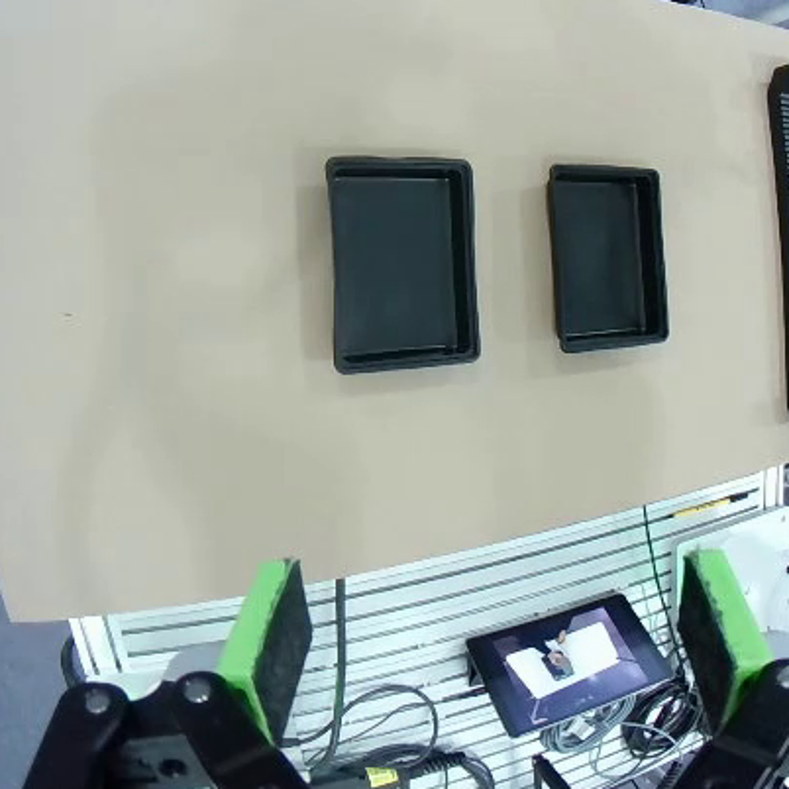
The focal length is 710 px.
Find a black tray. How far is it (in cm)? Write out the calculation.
Location: (403, 214)
Endpoints: (398, 159), (406, 365)
Span in the image = sqrt((406 - 398)**2 + (365 - 159)**2) = 206 px
Actual span ~ 18.8 cm
Distance = focal length * actual span / span in the image = 710 * 18.8 / 206 = 64.8 cm
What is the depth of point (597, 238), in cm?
74.3
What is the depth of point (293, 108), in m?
0.599
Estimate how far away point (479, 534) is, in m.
0.709
